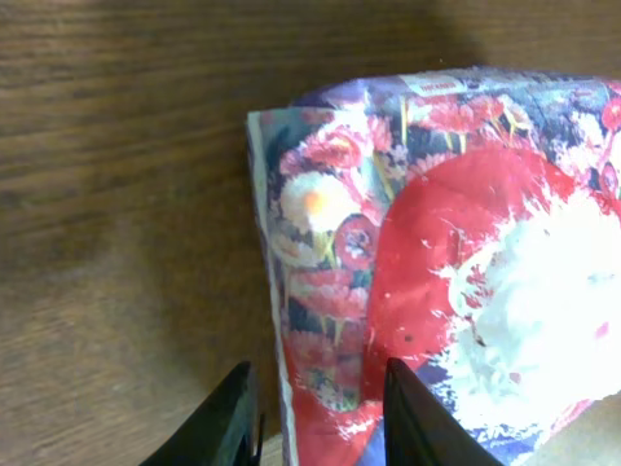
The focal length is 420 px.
the camera and the spot at pixel column 254, row 29 less than 20 cm apart? yes
What depth would a depth sensor at the camera report for the spot at pixel column 403, row 308 (centimetres)? No need to be exact. Number only. 9
Report the depth value at the spot at pixel column 8, row 236. (in centimetres) No need to be exact. Number only. 11
Not the pixel distance, the real one: how far is the spot at pixel column 208, row 25 from the spot at pixel column 483, row 26 (centimetres)? No need to be exact. Number only. 12
What's the front-to-back distance from the spot at pixel column 208, row 25 to the spot at pixel column 483, row 26, relative to the camera (centimetres)? No need to be exact. Number only. 5
Roughly how far is the spot at pixel column 8, row 236 from the spot at pixel column 254, row 29 in the actual scene (centimetres)? No need to be exact. Number only. 9
Find which of the spot at pixel column 179, row 215 and the spot at pixel column 400, row 372 lies farther from the camera. spot at pixel column 179, row 215
